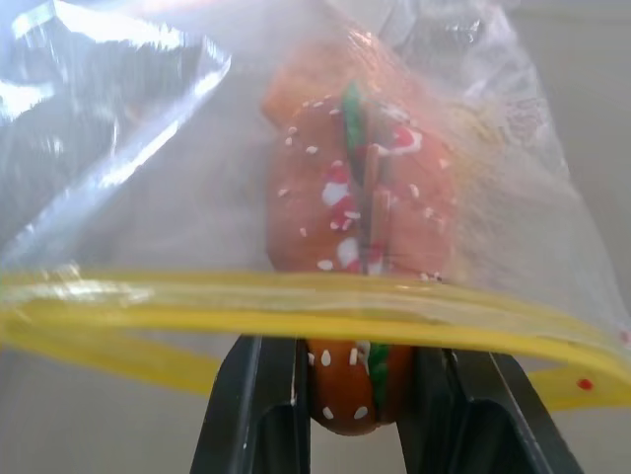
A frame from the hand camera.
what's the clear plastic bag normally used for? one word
Storage

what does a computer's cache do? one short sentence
It keeps frequently used data close at hand so it can be accessed faster.

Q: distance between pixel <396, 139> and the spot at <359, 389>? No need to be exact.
5 cm

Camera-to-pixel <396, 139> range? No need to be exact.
8 cm

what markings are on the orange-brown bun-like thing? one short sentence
It has small white seed-like specks scattered over it.

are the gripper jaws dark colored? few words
Yes, they're black.

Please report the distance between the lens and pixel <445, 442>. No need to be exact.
6 cm

